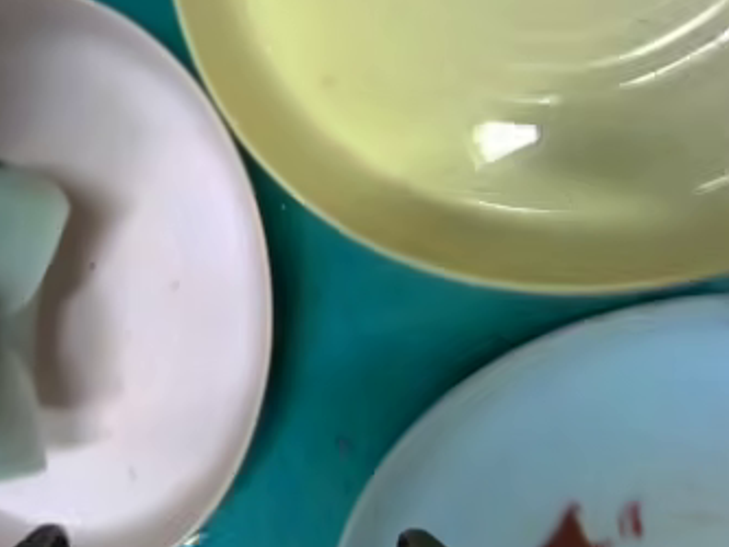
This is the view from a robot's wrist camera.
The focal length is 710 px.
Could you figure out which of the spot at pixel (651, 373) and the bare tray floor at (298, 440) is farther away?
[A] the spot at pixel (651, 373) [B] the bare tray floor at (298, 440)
B

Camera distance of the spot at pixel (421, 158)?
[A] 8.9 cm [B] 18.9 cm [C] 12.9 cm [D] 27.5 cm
B

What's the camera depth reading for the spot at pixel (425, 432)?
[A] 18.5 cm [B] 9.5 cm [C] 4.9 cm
A

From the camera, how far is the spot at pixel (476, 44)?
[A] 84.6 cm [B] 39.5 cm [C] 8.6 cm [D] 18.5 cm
D

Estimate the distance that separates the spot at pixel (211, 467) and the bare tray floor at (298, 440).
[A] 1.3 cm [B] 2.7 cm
B

